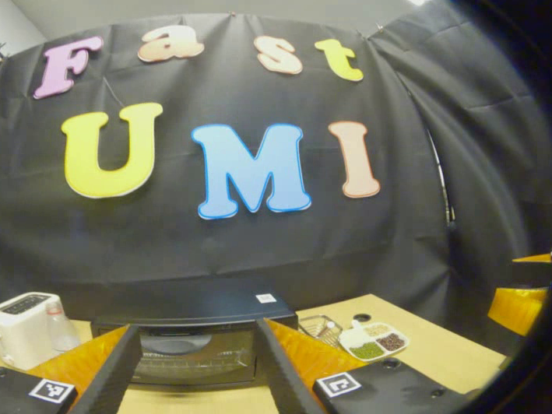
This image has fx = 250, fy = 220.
Operator: Is the spot at x=159, y=53 less than 30 centimetres from the camera?
Robot: No.
Operator: Camera-to-spot at x=234, y=358 range? In centimetres, please. Digits only.
Robot: 32.6
Operator: Estimate the camera's range to the spot at x=43, y=218. In centimetres, please. Digits only.
Robot: 51.5
Operator: The spot at x=269, y=131 or the spot at x=145, y=395, farther from camera?
Robot: spot at x=269, y=131
Operator: The spot at x=138, y=387 — depth? In centimetres, please. Digits only.
Robot: 29.5
